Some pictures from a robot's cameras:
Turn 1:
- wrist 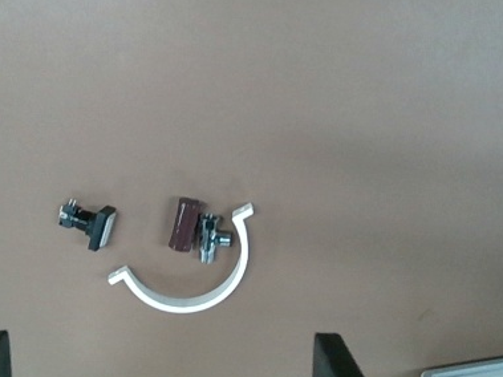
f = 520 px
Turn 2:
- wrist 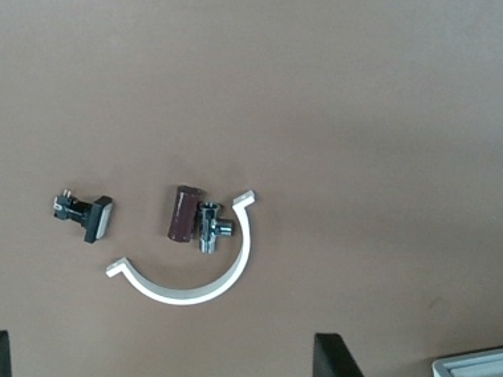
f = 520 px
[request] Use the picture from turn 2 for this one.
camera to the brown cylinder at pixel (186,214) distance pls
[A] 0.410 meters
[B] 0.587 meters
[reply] B
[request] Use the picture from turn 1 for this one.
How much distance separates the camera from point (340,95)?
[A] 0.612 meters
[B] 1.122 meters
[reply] A
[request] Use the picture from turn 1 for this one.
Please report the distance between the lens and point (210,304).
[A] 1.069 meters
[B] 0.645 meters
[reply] B
